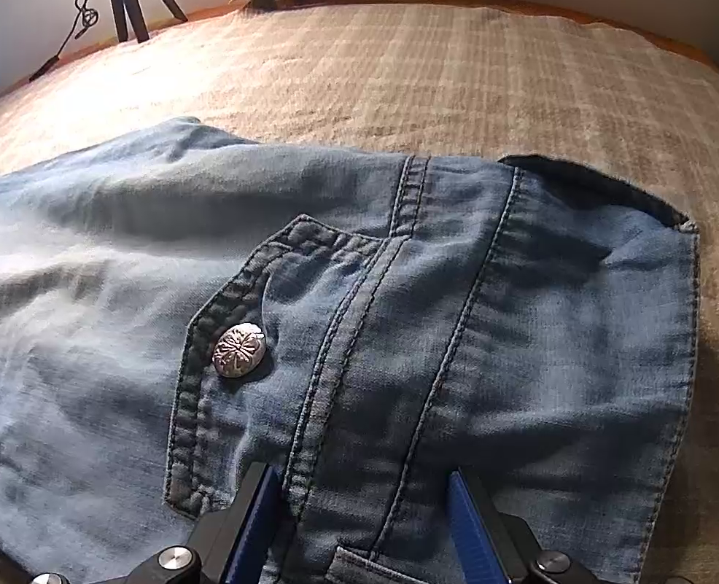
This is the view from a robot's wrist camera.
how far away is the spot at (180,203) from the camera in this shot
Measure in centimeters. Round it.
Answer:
19
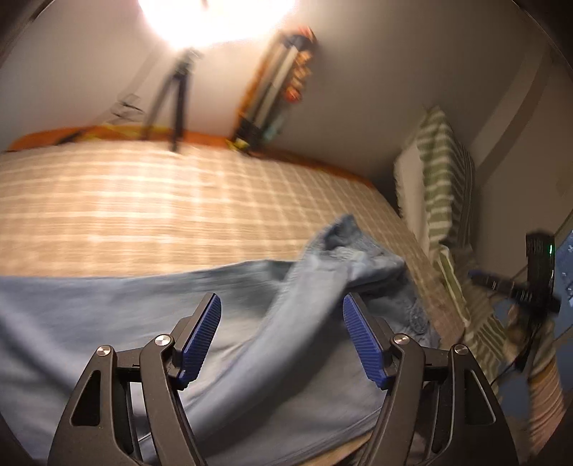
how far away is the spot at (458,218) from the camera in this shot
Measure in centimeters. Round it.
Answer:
72
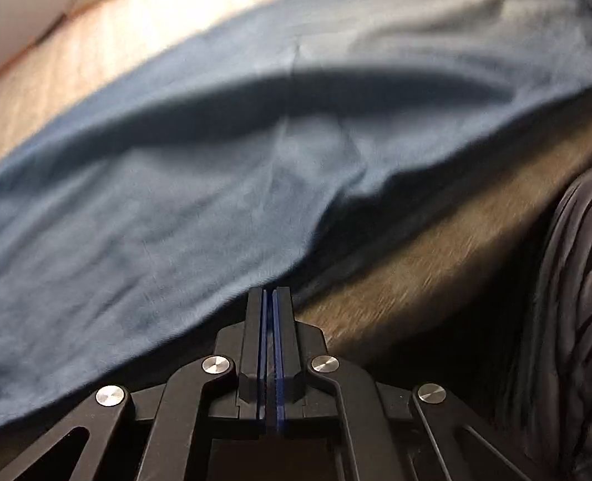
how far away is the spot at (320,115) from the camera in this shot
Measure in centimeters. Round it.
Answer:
17
